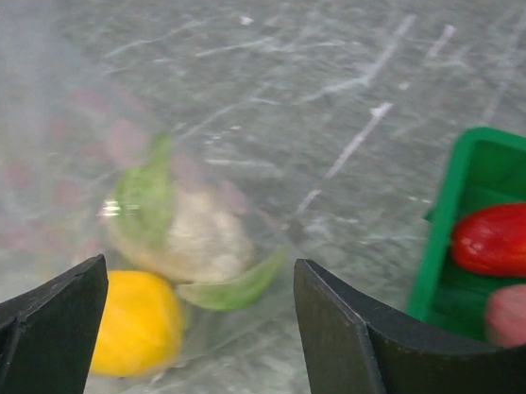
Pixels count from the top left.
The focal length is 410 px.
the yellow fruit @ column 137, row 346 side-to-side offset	1.8 inches left
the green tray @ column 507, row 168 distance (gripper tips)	11.3 inches
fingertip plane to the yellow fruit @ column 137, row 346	1.0 inches
